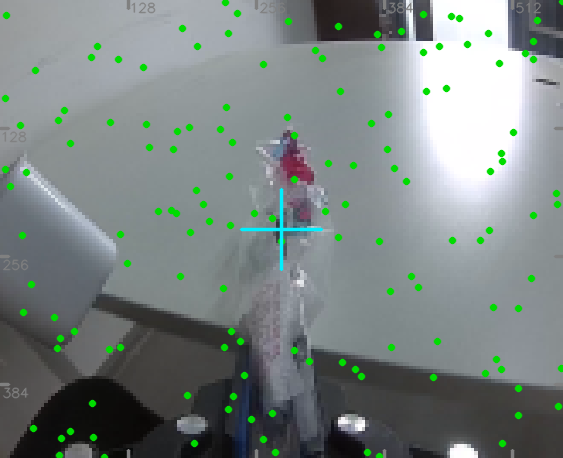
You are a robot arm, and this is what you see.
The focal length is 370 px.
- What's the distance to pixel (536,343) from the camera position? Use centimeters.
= 13.7
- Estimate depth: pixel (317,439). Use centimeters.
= 7.2
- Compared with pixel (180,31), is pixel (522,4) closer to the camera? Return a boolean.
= False
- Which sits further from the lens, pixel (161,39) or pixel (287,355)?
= pixel (161,39)
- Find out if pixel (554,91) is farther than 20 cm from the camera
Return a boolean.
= True
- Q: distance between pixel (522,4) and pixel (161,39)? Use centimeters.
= 293.1
